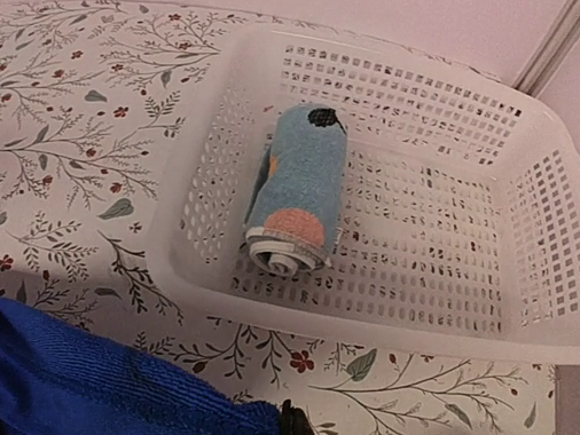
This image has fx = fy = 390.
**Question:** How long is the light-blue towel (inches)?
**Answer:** 5.5 in

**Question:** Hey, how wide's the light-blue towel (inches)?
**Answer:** 2.5 in

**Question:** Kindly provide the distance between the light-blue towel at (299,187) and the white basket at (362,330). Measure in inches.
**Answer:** 5.0 in

